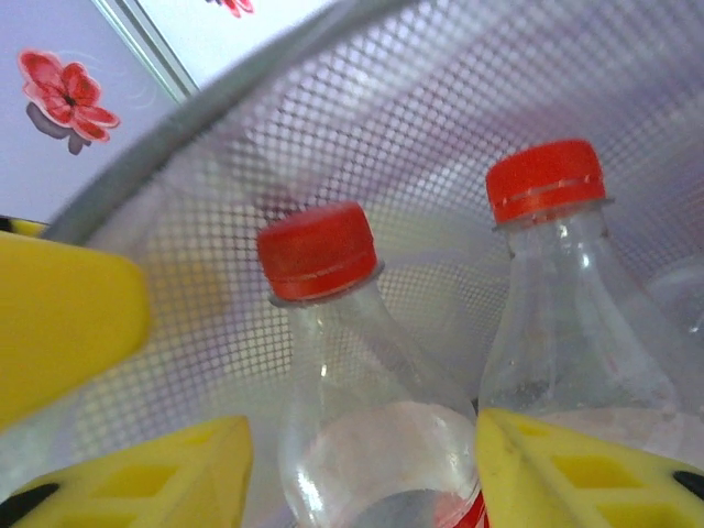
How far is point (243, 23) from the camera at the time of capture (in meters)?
0.393

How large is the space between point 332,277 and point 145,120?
23.01 inches

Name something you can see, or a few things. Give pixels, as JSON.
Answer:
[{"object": "upright clear bottle", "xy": [331, 375]}]

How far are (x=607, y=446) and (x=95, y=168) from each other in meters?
0.635

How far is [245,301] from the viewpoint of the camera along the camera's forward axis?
0.115m

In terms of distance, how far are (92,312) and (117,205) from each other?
0.117 feet

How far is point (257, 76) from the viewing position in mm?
93

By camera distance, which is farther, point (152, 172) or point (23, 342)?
point (152, 172)

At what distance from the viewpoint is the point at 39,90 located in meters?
0.479

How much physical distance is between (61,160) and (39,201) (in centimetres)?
5.8

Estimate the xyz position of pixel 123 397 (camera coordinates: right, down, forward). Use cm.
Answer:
(-5.2, 3.0, 9.6)

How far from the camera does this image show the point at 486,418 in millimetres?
86

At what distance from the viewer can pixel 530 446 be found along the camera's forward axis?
2.84 inches

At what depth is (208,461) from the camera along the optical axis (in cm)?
7.0

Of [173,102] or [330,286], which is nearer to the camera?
[330,286]

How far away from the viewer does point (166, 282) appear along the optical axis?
0.327 feet

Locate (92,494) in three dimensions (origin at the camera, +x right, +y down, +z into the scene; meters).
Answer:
(-0.039, 0.034, 0.062)

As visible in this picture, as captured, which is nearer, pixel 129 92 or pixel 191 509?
pixel 191 509
